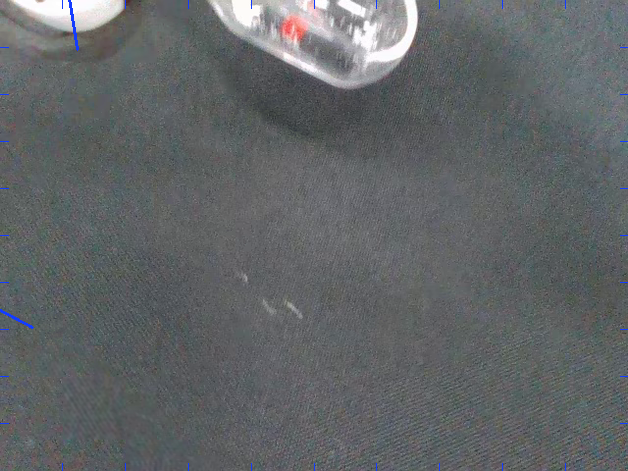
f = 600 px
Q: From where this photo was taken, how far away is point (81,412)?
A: 13.4 centimetres
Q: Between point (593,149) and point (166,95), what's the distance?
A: 12.8 centimetres
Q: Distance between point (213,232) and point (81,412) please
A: 5.2 centimetres
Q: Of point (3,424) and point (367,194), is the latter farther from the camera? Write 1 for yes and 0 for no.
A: 1
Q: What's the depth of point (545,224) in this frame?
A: 17.2 centimetres
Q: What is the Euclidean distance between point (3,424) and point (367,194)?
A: 10.3 centimetres
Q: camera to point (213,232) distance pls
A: 15.4 centimetres
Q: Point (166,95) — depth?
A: 16.6 centimetres
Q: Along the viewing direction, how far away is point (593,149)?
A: 18.5 centimetres
